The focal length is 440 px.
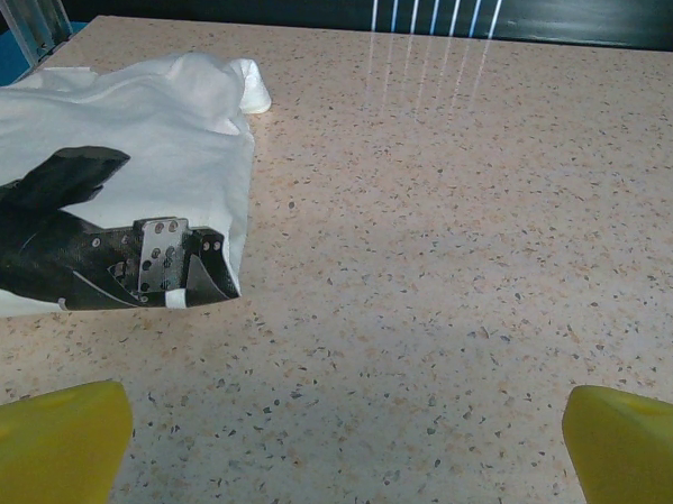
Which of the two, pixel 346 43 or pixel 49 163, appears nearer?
pixel 49 163

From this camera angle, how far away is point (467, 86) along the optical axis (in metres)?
0.340

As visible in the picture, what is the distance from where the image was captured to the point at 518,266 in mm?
219

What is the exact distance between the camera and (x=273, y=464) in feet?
0.507

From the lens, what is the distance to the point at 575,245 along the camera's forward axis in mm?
230

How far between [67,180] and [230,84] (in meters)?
0.114

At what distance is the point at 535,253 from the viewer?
225 millimetres

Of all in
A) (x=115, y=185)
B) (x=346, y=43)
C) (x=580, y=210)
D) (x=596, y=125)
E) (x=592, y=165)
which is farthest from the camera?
(x=346, y=43)

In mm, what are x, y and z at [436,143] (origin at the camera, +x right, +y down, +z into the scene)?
(66, -72, 287)

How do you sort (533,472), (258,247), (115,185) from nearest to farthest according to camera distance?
(533,472) < (115,185) < (258,247)

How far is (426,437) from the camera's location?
162 millimetres

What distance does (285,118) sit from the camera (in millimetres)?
301

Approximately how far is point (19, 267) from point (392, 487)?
0.515ft

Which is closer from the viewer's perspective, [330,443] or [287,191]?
[330,443]

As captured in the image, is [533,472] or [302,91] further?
[302,91]

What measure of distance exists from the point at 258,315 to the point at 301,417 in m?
0.050

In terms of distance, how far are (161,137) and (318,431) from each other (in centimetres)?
15.2

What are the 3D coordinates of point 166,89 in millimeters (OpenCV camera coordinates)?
(-96, -92, 245)

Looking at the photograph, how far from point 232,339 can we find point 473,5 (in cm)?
36.8

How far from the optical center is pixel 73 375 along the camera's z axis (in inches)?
6.85

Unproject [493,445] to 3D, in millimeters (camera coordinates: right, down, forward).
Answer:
(58, 72, 161)

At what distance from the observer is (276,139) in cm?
28.5

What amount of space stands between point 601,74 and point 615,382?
294 mm
